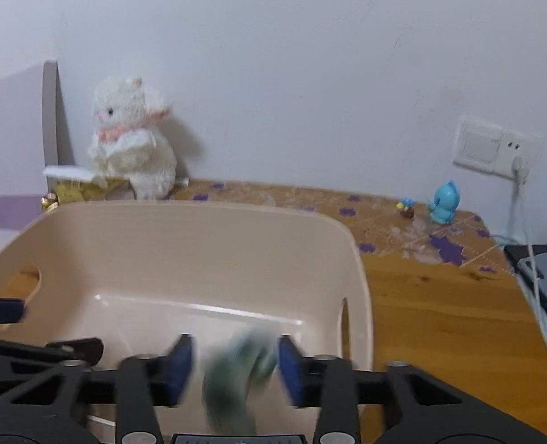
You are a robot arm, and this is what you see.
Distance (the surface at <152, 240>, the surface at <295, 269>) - 0.140 m.
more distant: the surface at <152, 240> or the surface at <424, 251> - The surface at <424, 251>.
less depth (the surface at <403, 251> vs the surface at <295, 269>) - The surface at <295, 269>.
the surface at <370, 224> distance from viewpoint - 0.516 m.
